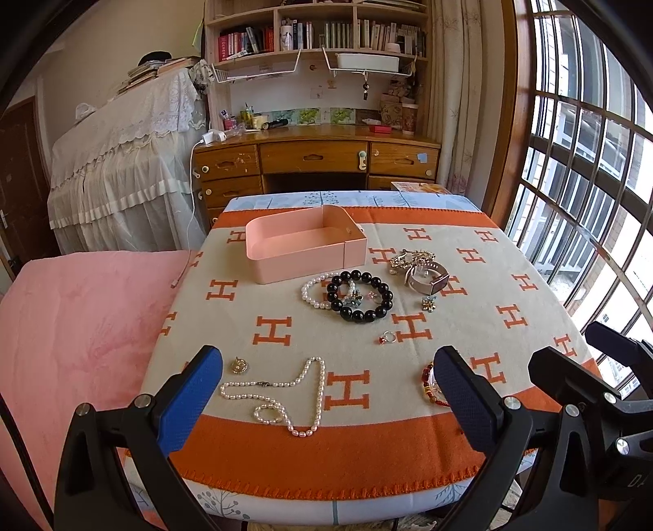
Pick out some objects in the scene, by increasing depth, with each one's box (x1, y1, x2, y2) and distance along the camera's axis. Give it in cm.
pearl necklace: [220, 357, 325, 438]; 23.1 cm
gold brooch: [231, 357, 249, 374]; 26.1 cm
ring with red stone: [379, 331, 397, 344]; 29.2 cm
black bead bracelet: [326, 270, 393, 323]; 30.8 cm
pink tray: [246, 205, 367, 284]; 44.4 cm
wooden desk: [193, 125, 440, 224]; 103.6 cm

